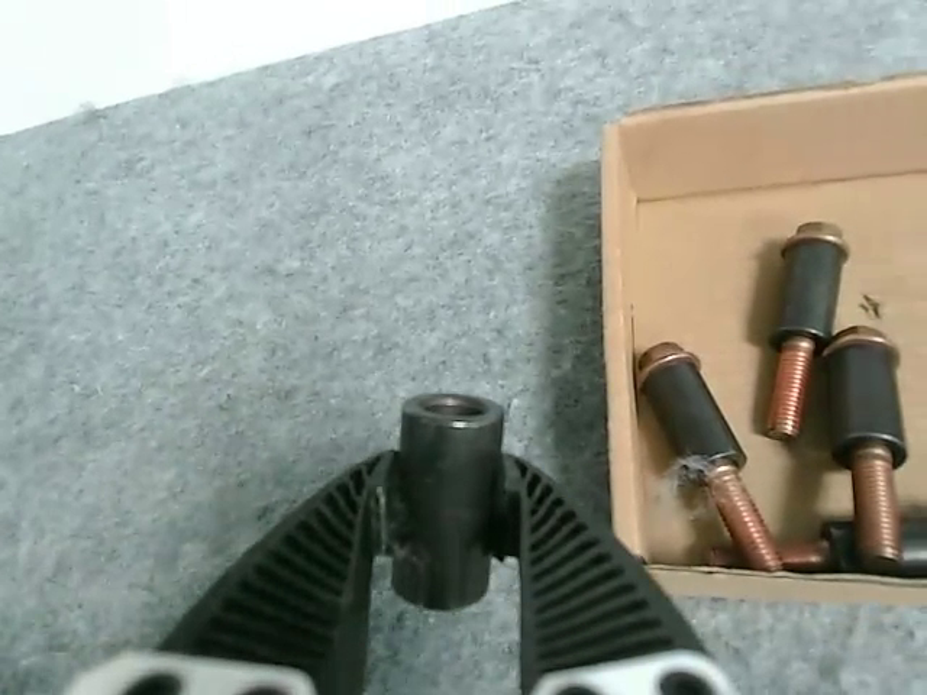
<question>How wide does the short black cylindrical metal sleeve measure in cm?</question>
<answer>2.3 centimetres</answer>
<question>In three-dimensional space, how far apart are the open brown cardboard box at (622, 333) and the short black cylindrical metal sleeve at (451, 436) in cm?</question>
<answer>8.2 centimetres</answer>
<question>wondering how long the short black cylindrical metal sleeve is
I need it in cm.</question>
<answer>4.1 centimetres</answer>
